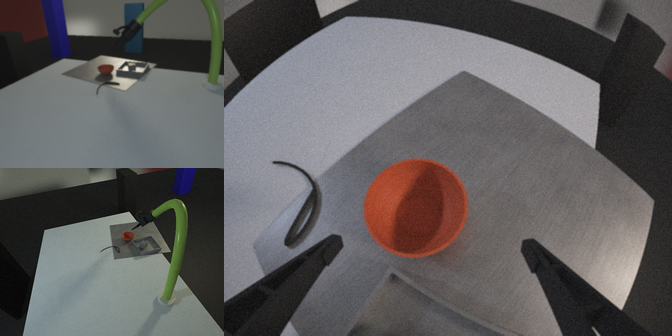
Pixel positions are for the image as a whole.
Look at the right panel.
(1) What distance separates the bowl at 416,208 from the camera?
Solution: 22.9 cm.
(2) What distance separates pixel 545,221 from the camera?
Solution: 22.2 cm.
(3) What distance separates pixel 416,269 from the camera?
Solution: 19.7 cm.
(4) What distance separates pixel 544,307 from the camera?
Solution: 17.2 cm.
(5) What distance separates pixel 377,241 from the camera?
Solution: 17.5 cm.
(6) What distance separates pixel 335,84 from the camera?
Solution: 36.6 cm.
